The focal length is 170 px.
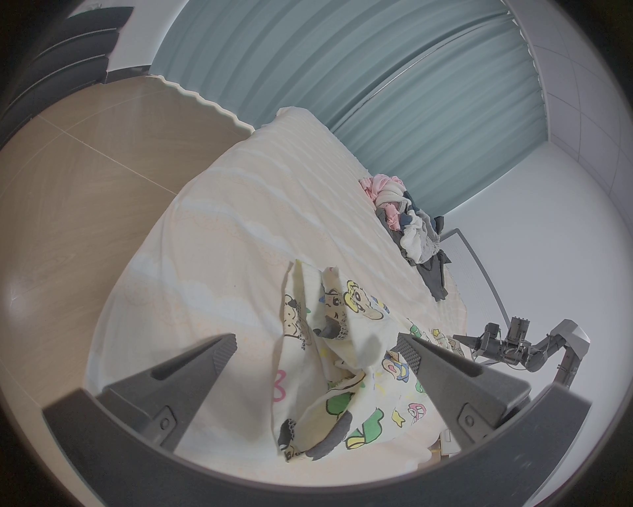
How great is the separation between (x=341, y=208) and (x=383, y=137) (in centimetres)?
137.4

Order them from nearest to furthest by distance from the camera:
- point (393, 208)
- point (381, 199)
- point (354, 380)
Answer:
point (354, 380) → point (393, 208) → point (381, 199)

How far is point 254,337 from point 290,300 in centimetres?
4.2

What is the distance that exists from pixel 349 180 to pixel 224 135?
96.2 cm

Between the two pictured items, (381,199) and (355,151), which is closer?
(381,199)

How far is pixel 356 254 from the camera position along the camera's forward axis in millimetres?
277

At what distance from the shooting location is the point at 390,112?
3.476 feet

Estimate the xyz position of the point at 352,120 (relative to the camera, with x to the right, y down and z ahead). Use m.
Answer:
(0.290, -1.062, 1.132)

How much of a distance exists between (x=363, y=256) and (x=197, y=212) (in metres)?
0.251

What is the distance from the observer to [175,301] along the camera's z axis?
0.081 m

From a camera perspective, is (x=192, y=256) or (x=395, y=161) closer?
(x=192, y=256)

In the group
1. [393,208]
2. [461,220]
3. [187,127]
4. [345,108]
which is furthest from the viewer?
[461,220]

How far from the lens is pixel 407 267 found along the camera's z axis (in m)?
0.507

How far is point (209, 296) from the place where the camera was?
0.314 feet

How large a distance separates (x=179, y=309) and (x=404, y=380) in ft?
0.695

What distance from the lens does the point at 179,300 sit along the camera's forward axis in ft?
0.273

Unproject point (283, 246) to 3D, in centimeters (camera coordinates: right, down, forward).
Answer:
(-3.2, -0.7, 16.4)

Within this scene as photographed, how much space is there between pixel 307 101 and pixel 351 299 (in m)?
1.501

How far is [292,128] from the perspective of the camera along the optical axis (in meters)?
0.436

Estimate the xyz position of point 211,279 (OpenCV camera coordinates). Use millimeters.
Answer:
(-70, 17, 102)

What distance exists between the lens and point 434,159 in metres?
1.338

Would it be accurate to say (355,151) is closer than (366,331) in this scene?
No

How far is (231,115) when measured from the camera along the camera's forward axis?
3.477ft
